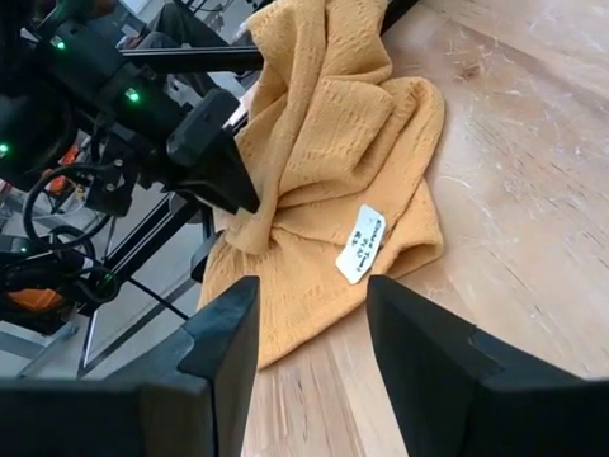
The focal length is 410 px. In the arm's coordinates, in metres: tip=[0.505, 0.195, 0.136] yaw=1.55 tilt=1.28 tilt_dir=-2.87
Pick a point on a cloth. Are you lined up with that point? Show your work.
Cloth: pixel (339, 137)
Going straight down, the gripper lands at: (522, 428)
Gap right in the image ≈ -0.030 m
Gap up in the image ≈ 0.205 m
Image right, in the arm's axes = (cos(yaw), sin(yaw)) = (cos(1.55), sin(1.55)) = (0.021, 1.000)
Image up, in the arm's axes = (-sin(yaw), cos(yaw)) = (-1.000, 0.021)
Move = gap right × image right + gap up × image up = -0.030 × (0.021, 1.000) + 0.205 × (-1.000, 0.021) = (-0.206, -0.026) m
Target = tip + move = (0.505, 0.195) + (-0.206, -0.026) = (0.299, 0.169) m
Length of the move = √((-0.206)² + (-0.026)²) = 0.208 m
Lined up (within 0.02 m)? 0.208 ≥ 0.02, so no
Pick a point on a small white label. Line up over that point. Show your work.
Small white label: pixel (357, 259)
Going straight down, the gripper lands at: (522, 428)
Gap right in the image ≈ -0.050 m
Gap up in the image ≈ 0.112 m
Image right, in the arm's axes = (cos(yaw), sin(yaw)) = (cos(1.55), sin(1.55)) = (0.021, 1.000)
Image up, in the arm's axes = (-sin(yaw), cos(yaw)) = (-1.000, 0.021)
Move = gap right × image right + gap up × image up = -0.050 × (0.021, 1.000) + 0.112 × (-1.000, 0.021) = (-0.113, -0.048) m
Target = tip + move = (0.505, 0.195) + (-0.113, -0.048) = (0.392, 0.147) m
Length of the move = √((-0.113)² + (-0.048)²) = 0.123 m
Already lined up (within 0.02 m)? 0.123 ≥ 0.02, so no
